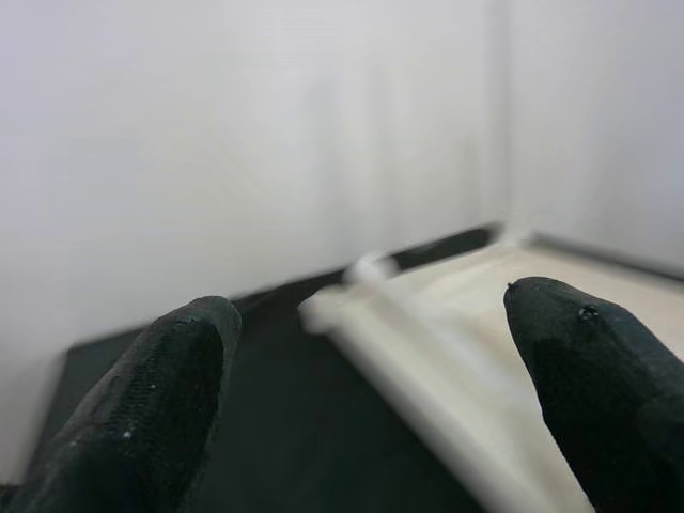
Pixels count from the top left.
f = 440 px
Depth of point (590,39) from the viewer? Answer: 76.8 centimeters
What distance separates point (200,379) from point (206,416)? Answer: 0.8 centimeters
Is point (639,56) in excess of 200 centimeters from the lens? Write 1 for yes and 0 for no. Answer: 0
From this vantage point, how far off is point (620,177)? Answer: 83.2 centimeters
What distance separates point (270,149) from the camera? Answer: 76.9 centimeters
please estimate depth for point (206,416) Answer: 7.9 centimeters
